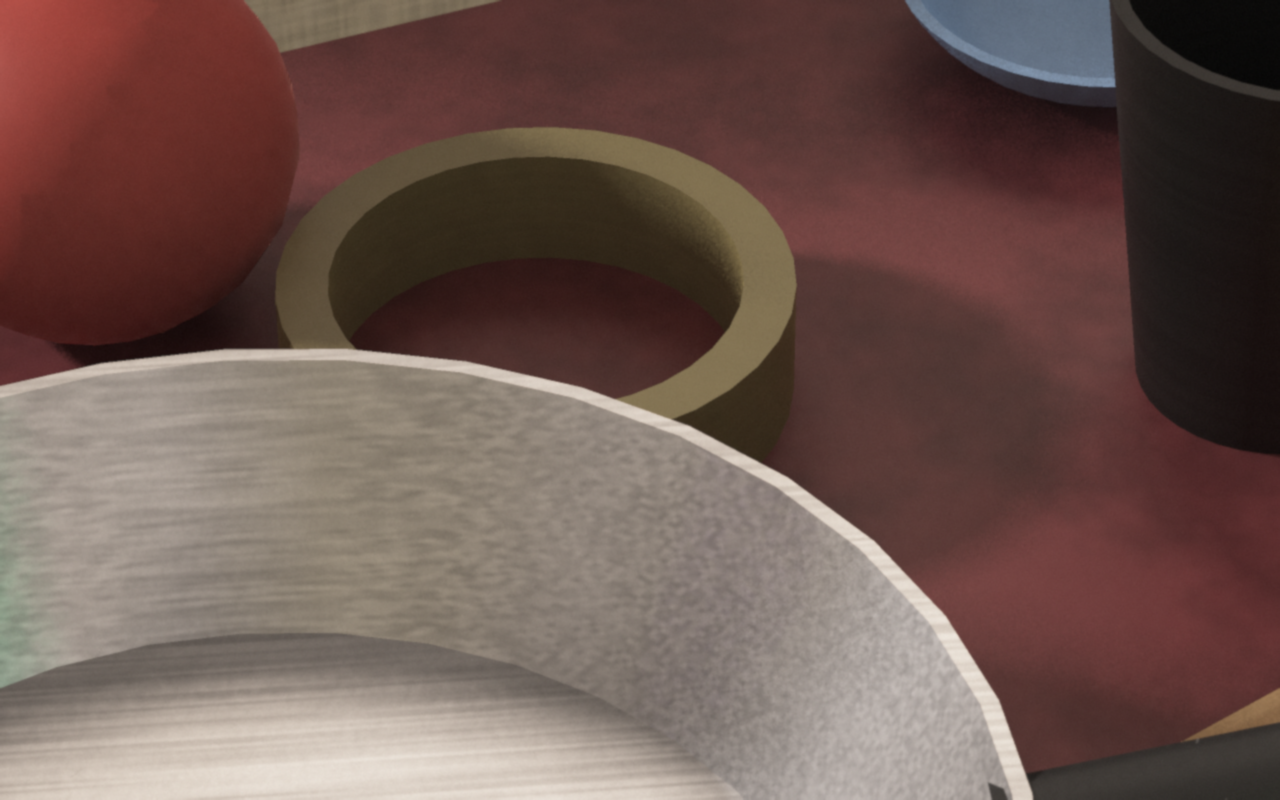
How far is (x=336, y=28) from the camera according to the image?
1124 millimetres

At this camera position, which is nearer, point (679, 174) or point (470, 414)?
point (470, 414)

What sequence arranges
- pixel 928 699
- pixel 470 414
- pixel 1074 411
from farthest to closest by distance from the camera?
pixel 1074 411
pixel 470 414
pixel 928 699

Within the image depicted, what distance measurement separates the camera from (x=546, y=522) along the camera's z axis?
73.4 cm

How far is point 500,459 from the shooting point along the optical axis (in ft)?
2.412

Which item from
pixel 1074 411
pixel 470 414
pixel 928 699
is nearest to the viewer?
pixel 928 699

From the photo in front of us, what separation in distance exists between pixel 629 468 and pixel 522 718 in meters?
0.046

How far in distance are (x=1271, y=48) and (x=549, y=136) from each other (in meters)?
0.137

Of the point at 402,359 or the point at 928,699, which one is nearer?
the point at 928,699

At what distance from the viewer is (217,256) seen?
0.786m

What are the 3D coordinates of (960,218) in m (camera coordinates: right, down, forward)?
(0.063, -0.035, 0.845)

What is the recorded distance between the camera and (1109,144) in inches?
34.01

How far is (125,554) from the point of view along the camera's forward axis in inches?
29.13

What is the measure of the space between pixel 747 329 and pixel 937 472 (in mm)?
44

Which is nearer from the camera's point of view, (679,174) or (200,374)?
(200,374)

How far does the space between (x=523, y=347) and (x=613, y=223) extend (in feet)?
0.105

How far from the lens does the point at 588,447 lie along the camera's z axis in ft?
2.393

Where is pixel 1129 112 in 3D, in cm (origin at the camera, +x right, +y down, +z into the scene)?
(8.6, -5.0, 75.8)

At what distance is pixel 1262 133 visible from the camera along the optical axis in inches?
28.90

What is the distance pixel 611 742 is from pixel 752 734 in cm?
2.6

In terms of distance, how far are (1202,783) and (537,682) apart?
0.132m

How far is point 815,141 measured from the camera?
34.05 inches

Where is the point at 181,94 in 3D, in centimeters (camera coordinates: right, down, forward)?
(-8.2, -5.5, 77.3)
